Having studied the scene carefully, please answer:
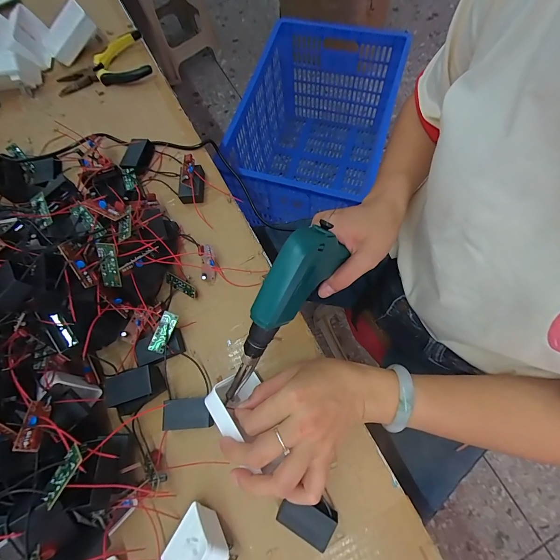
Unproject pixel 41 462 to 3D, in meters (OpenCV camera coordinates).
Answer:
(-0.188, 0.144, 0.233)

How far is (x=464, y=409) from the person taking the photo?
0.867ft

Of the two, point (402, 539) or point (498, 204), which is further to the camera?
point (402, 539)

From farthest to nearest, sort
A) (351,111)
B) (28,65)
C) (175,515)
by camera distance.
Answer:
1. (351,111)
2. (28,65)
3. (175,515)

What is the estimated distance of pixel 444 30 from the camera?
1490 mm

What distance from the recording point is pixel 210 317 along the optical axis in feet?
1.141

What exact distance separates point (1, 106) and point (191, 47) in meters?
1.279

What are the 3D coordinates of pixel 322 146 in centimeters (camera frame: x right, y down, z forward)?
(19.0, -60.0, 132.4)

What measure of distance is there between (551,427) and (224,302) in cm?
32.9

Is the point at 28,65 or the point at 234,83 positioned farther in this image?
the point at 234,83

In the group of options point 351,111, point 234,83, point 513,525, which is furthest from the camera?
point 234,83

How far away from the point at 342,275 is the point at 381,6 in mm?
1605

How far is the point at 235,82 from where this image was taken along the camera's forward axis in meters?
1.486

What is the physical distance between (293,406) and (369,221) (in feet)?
0.607

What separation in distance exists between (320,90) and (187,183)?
1.148m

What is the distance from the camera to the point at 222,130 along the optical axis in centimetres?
144.1

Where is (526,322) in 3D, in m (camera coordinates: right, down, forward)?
(0.174, 0.030, 0.208)

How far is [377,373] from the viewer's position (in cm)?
28.8

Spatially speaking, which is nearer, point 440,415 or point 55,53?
point 440,415

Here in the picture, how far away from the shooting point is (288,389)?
24.5 cm

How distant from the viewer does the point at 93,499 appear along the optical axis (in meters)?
0.236

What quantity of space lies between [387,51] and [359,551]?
51.48 inches

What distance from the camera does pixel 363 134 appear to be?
4.323 feet
